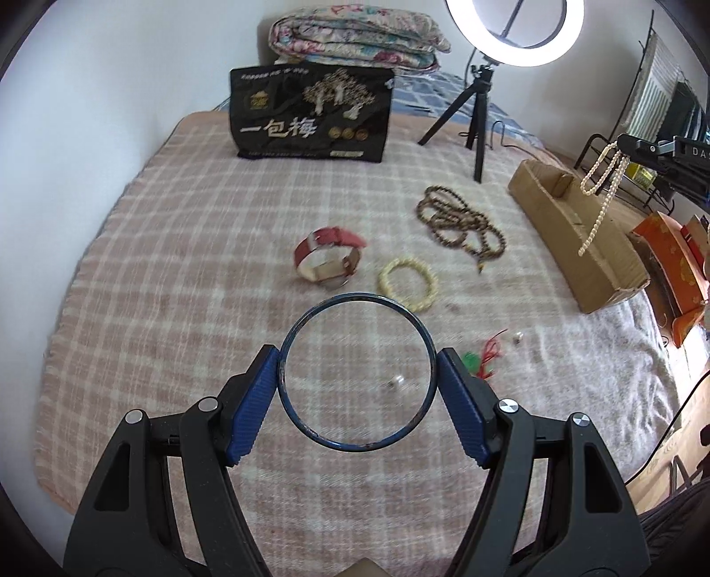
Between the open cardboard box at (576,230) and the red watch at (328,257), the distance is 12.1 inches.
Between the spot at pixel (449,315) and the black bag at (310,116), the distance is 12.7 inches.
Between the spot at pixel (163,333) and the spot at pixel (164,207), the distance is 7.5 inches.
